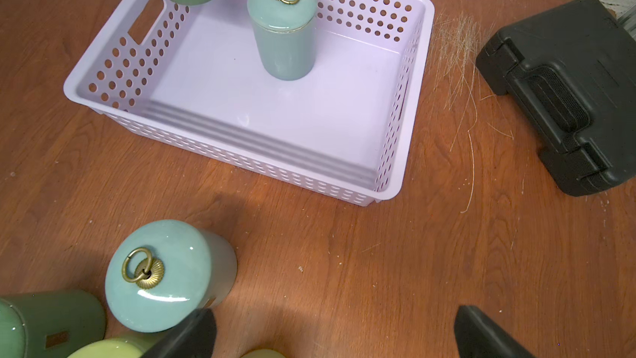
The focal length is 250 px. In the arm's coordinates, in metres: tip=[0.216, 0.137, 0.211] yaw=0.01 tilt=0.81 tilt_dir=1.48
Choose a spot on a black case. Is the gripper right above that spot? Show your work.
Black case: at (611, 115)
Going straight down, the gripper lands at: (319, 291)
Gap right in the image ≈ 0.345 m
Gap up in the image ≈ 0.188 m
Image right, in the arm's axes = (cos(yaw), sin(yaw)) = (cos(0.01), sin(0.01)) = (1.000, 0.010)
Image up, in the arm's axes = (-sin(yaw), cos(yaw)) = (-0.010, 1.000)
Move = gap right × image right + gap up × image up = 0.345 × (1.000, 0.010) + 0.188 × (-0.010, 1.000) = (0.343, 0.191) m
New position = tip + move = (0.216, 0.137) + (0.343, 0.191) = (0.559, 0.328) m
Length of the move = √(0.343² + 0.191²) = 0.393 m
Lined up (within 0.02 m)? 0.393 ≥ 0.02, so no
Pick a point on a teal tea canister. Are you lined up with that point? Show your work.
Teal tea canister: at (40, 326)
Going straight down, the gripper lands at: (319, 291)
Gap right in the image ≈ -0.219 m
Gap up in the image ≈ -0.022 m
Image right, in the arm's axes = (cos(yaw), sin(yaw)) = (cos(0.01), sin(0.01)) = (1.000, 0.010)
Image up, in the arm's axes = (-sin(yaw), cos(yaw)) = (-0.010, 1.000)
Move = gap right × image right + gap up × image up = -0.219 × (1.000, 0.010) + (-0.022) × (-0.010, 1.000) = (-0.219, -0.024) m
New position = tip + move = (0.216, 0.137) + (-0.219, -0.024) = (-0.003, 0.113) m
Length of the move = √((-0.219)² + (-0.024)²) = 0.220 m
Lined up (within 0.02 m)? 0.220 ≥ 0.02, so no
